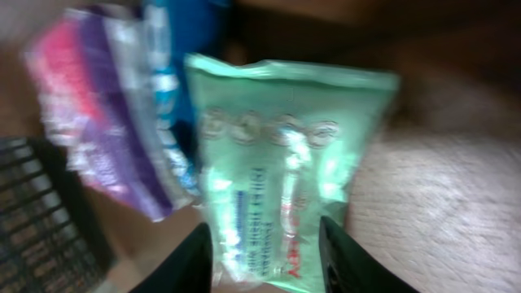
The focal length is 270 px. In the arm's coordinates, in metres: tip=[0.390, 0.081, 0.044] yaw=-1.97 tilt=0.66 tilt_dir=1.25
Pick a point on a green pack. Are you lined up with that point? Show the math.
Green pack: pixel (290, 113)
Spot straight below the gripper: (289, 210)
Offset right in the picture ≈ -0.005 m
Offset up in the picture ≈ 0.040 m
Picture right, in the arm's axes = (cos(yaw), sin(yaw)) = (cos(-1.97), sin(-1.97)) = (-0.389, -0.921)
Picture up, in the arm's axes = (-sin(yaw), cos(yaw)) = (0.921, -0.389)
Move = offset right · picture right + offset up · picture up = -0.005 · (-0.389, -0.921) + 0.040 · (0.921, -0.389) = (0.039, -0.011) m
New position = tip + move = (0.390, 0.081) + (0.039, -0.011) = (0.429, 0.070) m
Length of the move = √(0.039² + (-0.011)²) = 0.041 m
Lined up (within 0.02 m)? 0.041 ≥ 0.02, so no
